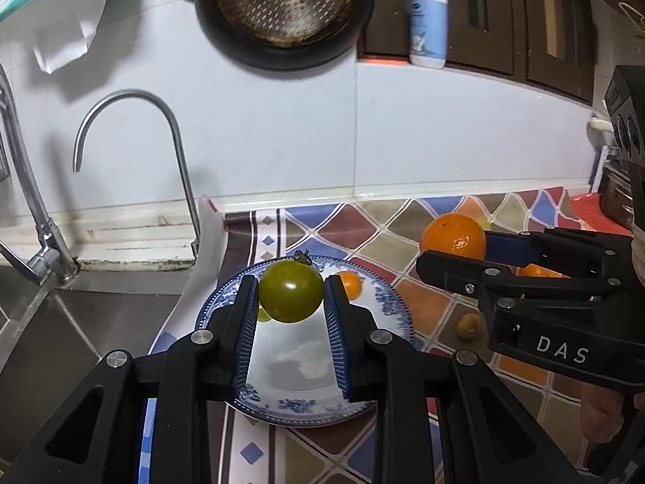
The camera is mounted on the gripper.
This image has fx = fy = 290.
<question>If a text caption were centered exactly between the faucet at column 53, row 254 and the dark green tomato at column 292, row 288, on which side of the caption would the faucet at column 53, row 254 be: right or left?</question>
<answer>left</answer>
<question>If the image is rotated 180 degrees, which side of the faucet at column 53, row 254 does the dark green tomato at column 292, row 288 end up on: right or left?</question>
<answer>left</answer>
